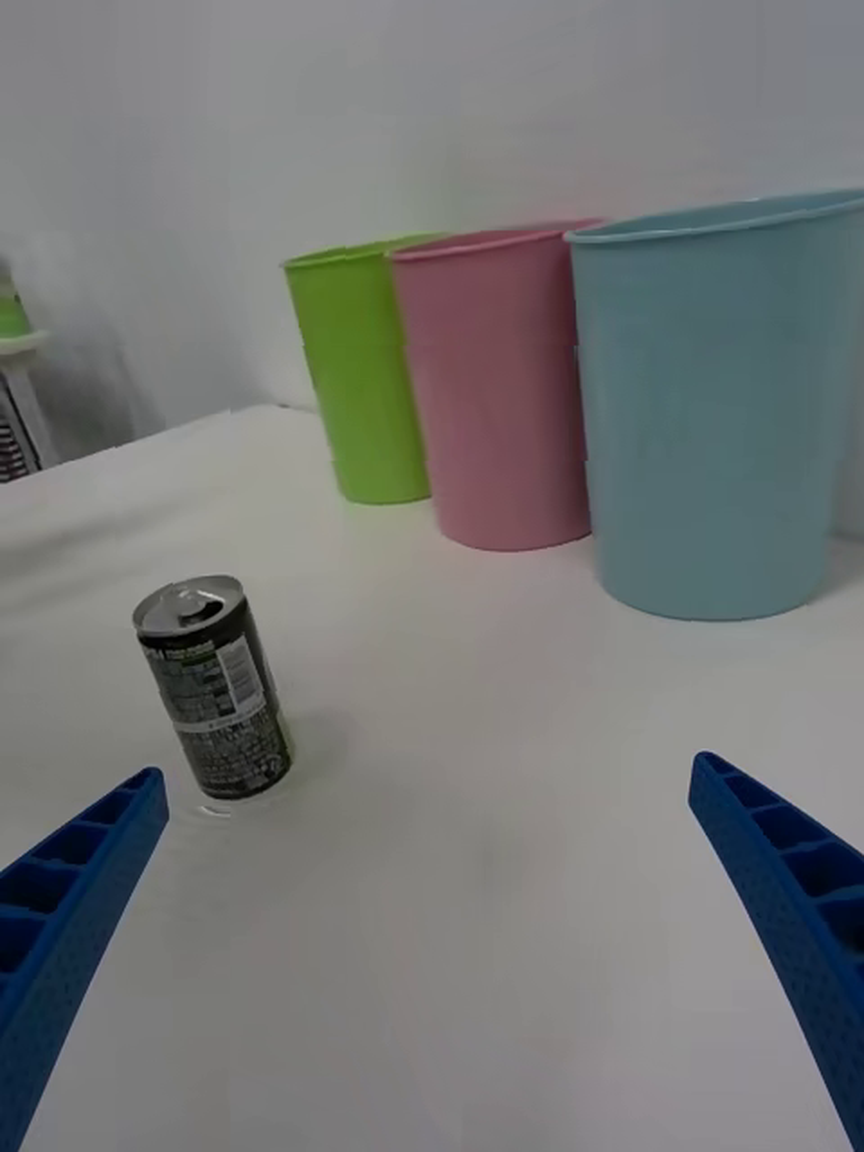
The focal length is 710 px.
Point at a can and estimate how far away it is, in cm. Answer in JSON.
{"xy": [216, 690], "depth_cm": 32.4}
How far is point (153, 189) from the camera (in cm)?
110.6
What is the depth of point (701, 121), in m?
0.46
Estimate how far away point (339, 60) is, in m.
0.68
